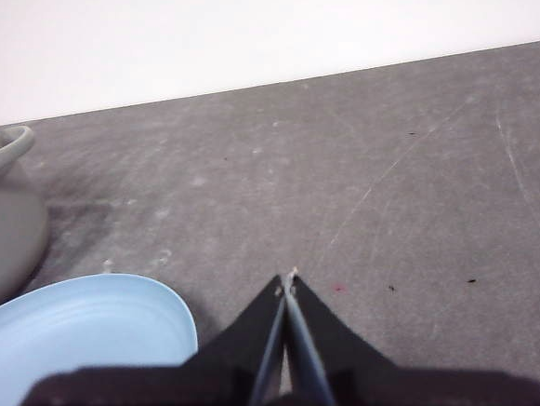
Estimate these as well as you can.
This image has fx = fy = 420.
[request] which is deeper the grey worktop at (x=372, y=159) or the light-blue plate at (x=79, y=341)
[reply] The grey worktop
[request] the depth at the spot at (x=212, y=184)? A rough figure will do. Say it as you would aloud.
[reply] Eighteen inches
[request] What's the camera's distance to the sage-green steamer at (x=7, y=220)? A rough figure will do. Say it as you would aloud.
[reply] Thirteen inches
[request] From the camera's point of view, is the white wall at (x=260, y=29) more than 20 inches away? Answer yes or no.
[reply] Yes
